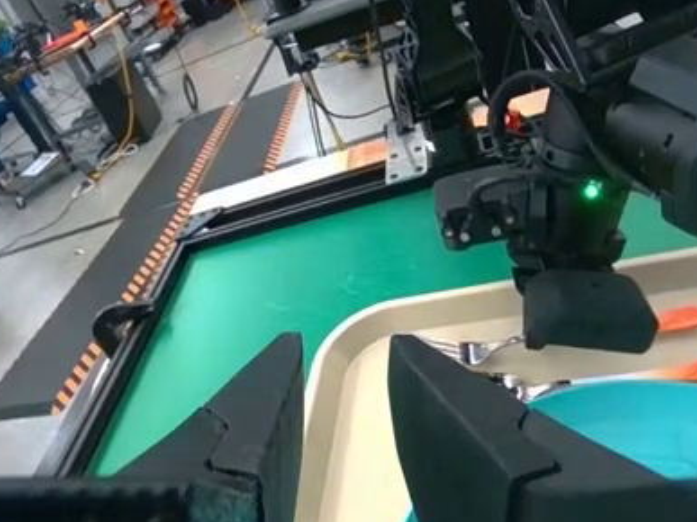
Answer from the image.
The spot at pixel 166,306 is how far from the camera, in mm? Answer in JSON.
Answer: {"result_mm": 767}
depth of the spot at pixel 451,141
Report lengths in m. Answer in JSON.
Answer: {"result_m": 0.76}
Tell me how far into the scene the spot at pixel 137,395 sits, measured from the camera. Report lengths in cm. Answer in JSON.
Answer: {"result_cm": 64}
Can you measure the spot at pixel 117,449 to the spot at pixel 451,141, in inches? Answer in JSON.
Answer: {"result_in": 21}
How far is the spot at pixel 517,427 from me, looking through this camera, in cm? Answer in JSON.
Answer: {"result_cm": 7}
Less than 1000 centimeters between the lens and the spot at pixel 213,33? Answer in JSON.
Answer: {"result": true}
